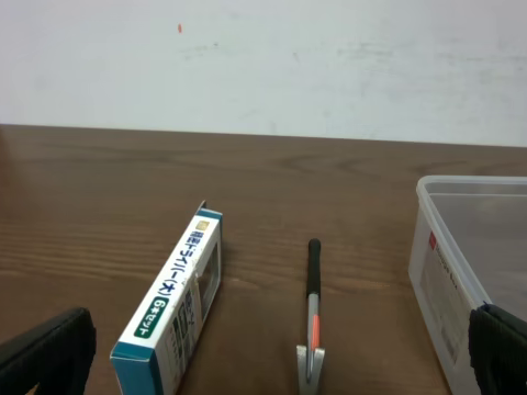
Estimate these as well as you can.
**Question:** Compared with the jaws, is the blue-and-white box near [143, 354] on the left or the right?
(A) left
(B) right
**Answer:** (A)

